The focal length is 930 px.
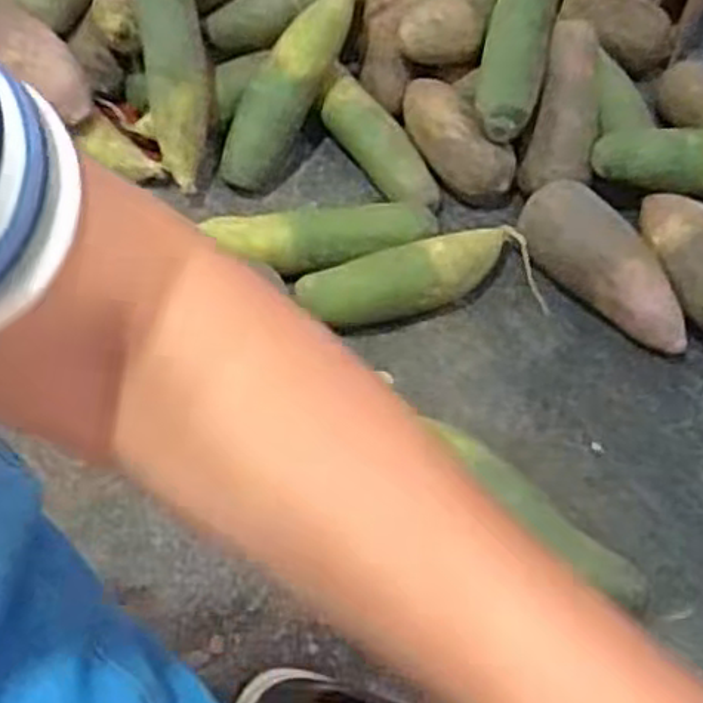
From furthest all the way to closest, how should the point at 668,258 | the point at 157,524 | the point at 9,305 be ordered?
the point at 668,258, the point at 157,524, the point at 9,305

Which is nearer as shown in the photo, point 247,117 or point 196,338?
point 196,338

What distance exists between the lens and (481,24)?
83.4cm

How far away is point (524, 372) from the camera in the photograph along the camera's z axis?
2.597 feet

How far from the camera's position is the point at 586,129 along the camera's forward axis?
840 millimetres

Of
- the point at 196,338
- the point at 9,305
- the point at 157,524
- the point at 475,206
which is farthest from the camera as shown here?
the point at 475,206

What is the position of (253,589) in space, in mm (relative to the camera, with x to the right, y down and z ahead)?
(-71, 172, 669)

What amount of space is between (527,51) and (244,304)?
2.145 ft

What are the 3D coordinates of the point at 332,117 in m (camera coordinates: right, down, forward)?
(-0.018, -0.213, 0.843)

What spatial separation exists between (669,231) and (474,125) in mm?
189

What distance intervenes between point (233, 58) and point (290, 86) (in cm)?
8.2

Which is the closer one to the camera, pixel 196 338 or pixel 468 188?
pixel 196 338

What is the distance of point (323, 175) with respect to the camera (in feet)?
2.952

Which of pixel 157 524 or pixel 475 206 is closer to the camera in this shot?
pixel 157 524

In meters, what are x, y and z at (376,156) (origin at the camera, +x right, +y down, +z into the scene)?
(0.023, -0.177, 0.837)

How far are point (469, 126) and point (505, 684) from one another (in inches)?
25.70

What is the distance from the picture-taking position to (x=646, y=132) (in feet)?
2.640

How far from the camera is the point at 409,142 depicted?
84.9 cm

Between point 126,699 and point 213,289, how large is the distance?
129 millimetres

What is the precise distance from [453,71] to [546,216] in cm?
18.5

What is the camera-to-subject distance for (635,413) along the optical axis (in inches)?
29.55

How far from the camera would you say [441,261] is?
0.776 m

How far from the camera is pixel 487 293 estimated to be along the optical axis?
32.14 inches
